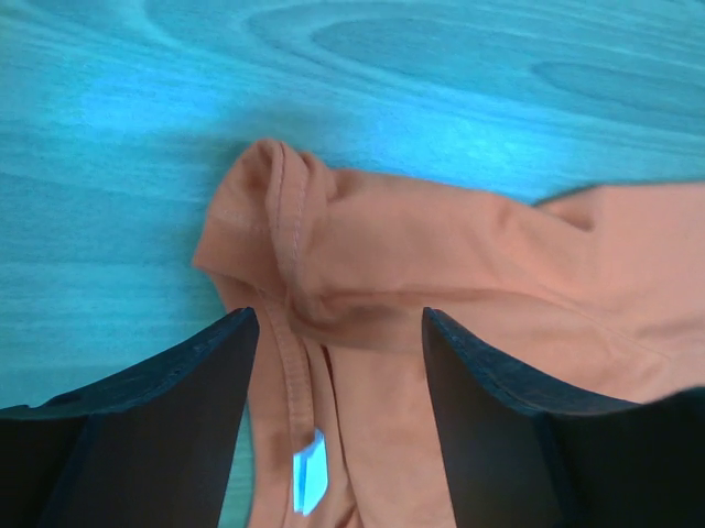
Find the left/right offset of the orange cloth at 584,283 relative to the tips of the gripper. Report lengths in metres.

0.118 m right.

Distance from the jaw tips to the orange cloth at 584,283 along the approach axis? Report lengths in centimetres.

4.5 cm.

